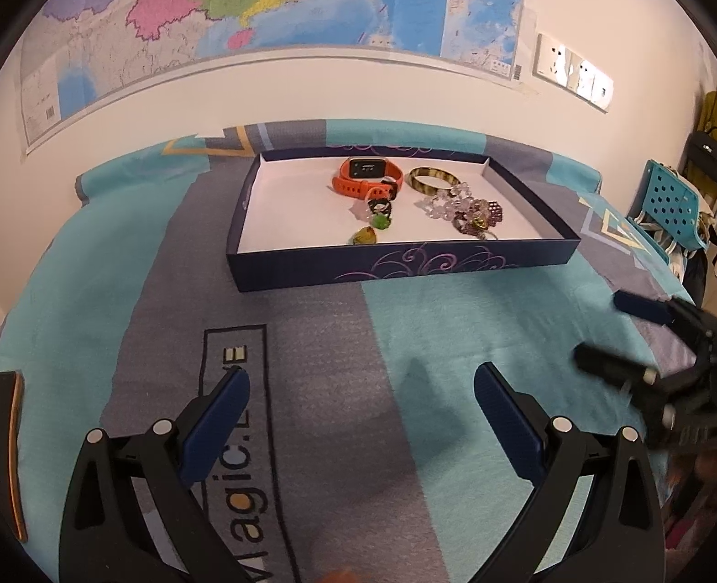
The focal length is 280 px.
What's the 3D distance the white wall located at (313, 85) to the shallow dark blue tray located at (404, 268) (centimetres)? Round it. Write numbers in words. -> Thirty centimetres
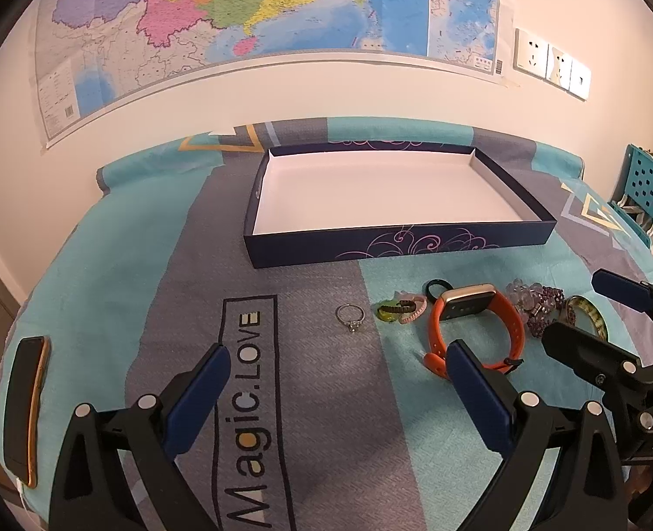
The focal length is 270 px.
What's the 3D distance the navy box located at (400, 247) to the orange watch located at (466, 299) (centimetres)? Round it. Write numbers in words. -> Seven centimetres
